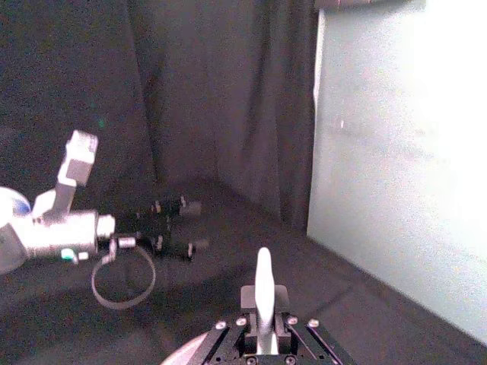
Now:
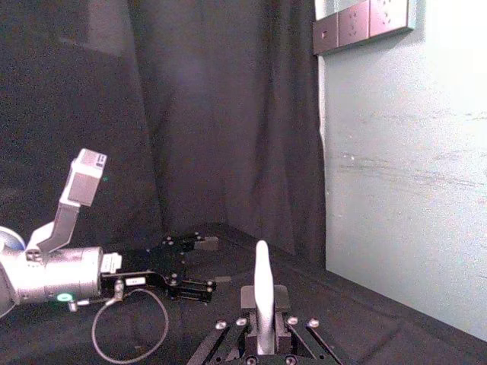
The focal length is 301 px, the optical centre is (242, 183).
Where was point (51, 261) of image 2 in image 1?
[53, 223]
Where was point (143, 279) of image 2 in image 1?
[133, 239]
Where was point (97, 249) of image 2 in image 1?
[93, 213]
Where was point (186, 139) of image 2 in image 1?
[179, 95]
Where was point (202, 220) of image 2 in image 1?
[194, 173]
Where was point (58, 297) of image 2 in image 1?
[62, 253]
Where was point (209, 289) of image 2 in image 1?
[190, 251]
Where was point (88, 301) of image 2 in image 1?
[87, 254]
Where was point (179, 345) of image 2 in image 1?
[166, 292]
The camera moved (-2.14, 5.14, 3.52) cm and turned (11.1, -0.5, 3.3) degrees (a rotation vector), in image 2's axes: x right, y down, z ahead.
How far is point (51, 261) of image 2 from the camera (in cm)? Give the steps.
Match in image 1: (53, 223)
Lens distortion: small
Corrected for the turn = (53, 223) rotated by (-11.1, 0.5, -3.3) degrees = (52, 296)
Shift in y = 296 - 261 = 35 px
Pixels from centre = 296 - 183 = 113 px
Depth = (focal length * move down - pixels from centre * move ahead) / shift = (301 * 5.14 - 113 * 3.52) / 35 = (1547.14 - 397.76) / 35 = 1149.38 / 35 = 32.8 cm
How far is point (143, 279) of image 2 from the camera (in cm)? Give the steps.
Match in image 1: (133, 239)
Lens distortion: small
Corrected for the turn = (133, 239) rotated by (-11.1, 0.5, -3.3) degrees = (135, 309)
Shift in y = 309 - 279 = 30 px
Pixels from centre = 309 - 183 = 126 px
Depth = (focal length * move down - pixels from centre * move ahead) / shift = (301 * 5.14 - 126 * 3.52) / 30 = (1547.14 - 443.52) / 30 = 1103.62 / 30 = 36.8 cm
